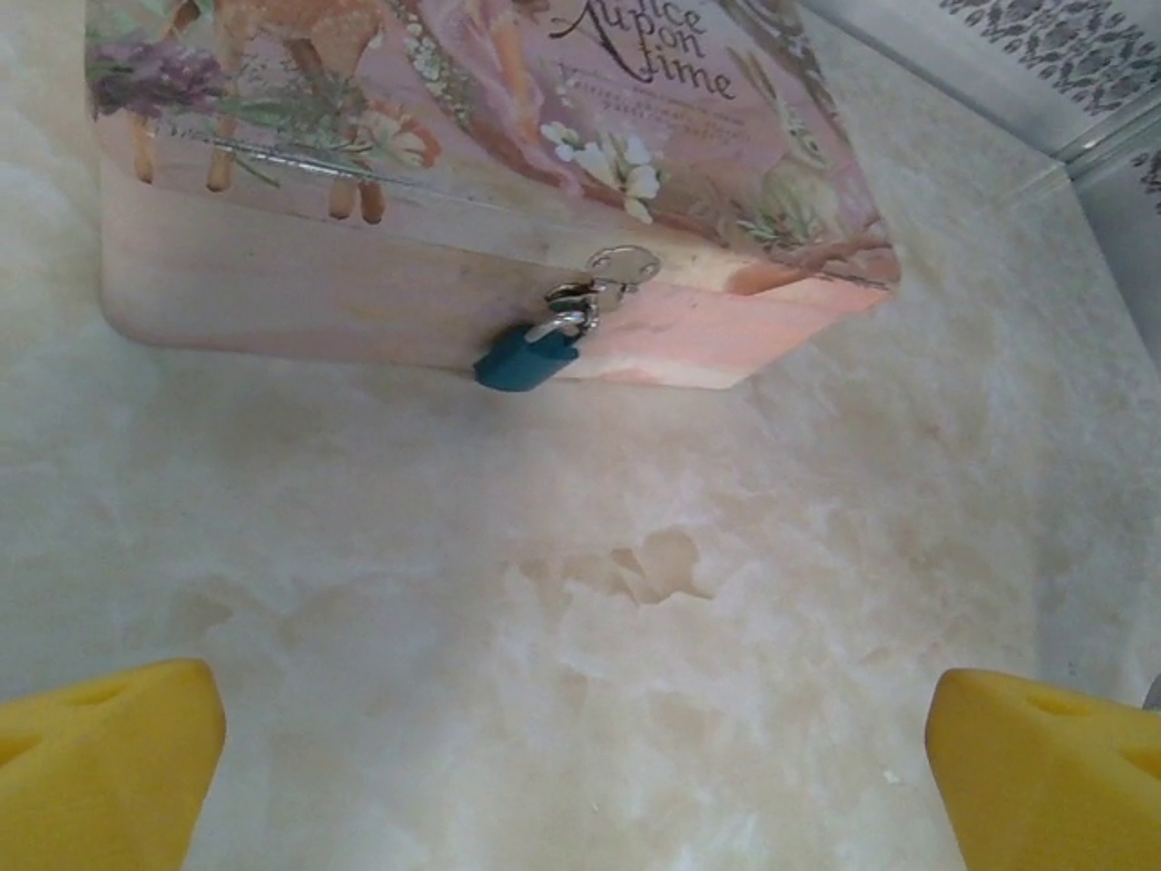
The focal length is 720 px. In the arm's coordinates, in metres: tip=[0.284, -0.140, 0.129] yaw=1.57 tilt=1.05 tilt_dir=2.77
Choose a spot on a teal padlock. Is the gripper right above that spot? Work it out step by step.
Teal padlock: at (526, 360)
Spot straight below the gripper: (327, 755)
Offset right in the image ≈ 0.032 m
Offset up in the image ≈ 0.111 m
Image right, in the arm's axes = (cos(yaw), sin(yaw)) = (cos(1.57), sin(1.57)) = (0.001, 1.000)
Image up, in the arm's axes = (-sin(yaw), cos(yaw)) = (-1.000, 0.001)
Move = offset right * image right + offset up * image up = 0.032 * (0.001, 1.000) + 0.111 * (-1.000, 0.001) = (-0.111, 0.032) m
New position = tip + move = (0.284, -0.140) + (-0.111, 0.032) = (0.173, -0.108) m
Distance to move = sqrt((-0.111)^2 + 0.032^2) = 0.116 m
Lined up (within 0.02 m)? 0.116 >= 0.02, so no
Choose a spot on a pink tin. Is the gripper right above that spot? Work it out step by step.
Pink tin: at (454, 109)
Spot straight below the gripper: (327, 755)
Offset right in the image ≈ -0.017 m (as if seen from straight overhead; perspective puts the point's pixel right of the landing spot)
Offset up in the image ≈ 0.135 m
Image right, in the arm's axes = (cos(yaw), sin(yaw)) = (cos(1.57), sin(1.57)) = (0.001, 1.000)
Image up, in the arm's axes = (-sin(yaw), cos(yaw)) = (-1.000, 0.001)
Move = offset right * image right + offset up * image up = -0.017 * (0.001, 1.000) + 0.135 * (-1.000, 0.001) = (-0.135, -0.017) m
New position = tip + move = (0.284, -0.140) + (-0.135, -0.017) = (0.149, -0.157) m
Distance to move = sqrt((-0.135)^2 + (-0.017)^2) = 0.136 m
Lined up (within 0.02 m)? 0.136 >= 0.02, so no
